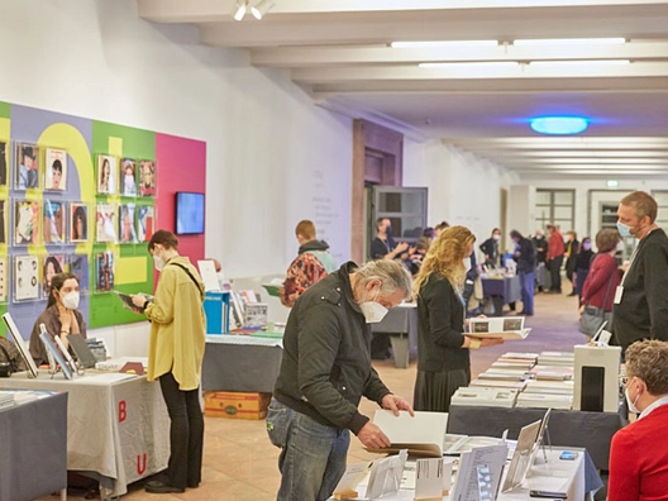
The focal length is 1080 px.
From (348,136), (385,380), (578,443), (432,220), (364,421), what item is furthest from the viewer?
(432,220)

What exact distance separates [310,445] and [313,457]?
42mm

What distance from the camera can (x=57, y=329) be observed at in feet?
20.8

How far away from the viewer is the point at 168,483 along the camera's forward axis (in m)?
6.29

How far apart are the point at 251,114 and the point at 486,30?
3052 mm

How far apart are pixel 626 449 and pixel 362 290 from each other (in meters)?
1.07

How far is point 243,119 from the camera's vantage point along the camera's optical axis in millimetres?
10944

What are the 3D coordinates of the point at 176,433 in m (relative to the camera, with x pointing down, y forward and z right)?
(1.05, 6.20, -0.91)

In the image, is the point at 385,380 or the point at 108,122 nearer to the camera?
the point at 108,122

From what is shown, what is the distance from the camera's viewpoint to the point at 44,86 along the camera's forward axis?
7.26m

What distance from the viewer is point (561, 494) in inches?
139

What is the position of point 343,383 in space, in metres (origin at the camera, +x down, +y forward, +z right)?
(0.48, 3.84, 0.03)

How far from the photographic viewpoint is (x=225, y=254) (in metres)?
10.6

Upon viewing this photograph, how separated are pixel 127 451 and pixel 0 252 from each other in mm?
1596

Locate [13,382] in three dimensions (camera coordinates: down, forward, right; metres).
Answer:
(0.72, 5.86, -1.74)

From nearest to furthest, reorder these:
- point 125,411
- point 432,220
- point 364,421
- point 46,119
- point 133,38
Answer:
point 364,421
point 125,411
point 46,119
point 133,38
point 432,220

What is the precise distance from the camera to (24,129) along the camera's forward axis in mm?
6988

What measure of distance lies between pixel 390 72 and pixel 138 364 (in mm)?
6475

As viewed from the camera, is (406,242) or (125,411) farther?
(406,242)

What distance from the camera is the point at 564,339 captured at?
14.8 meters

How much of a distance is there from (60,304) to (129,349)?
7.23 feet

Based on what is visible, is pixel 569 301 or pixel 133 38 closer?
pixel 133 38

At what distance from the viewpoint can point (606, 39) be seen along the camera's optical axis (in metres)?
9.66
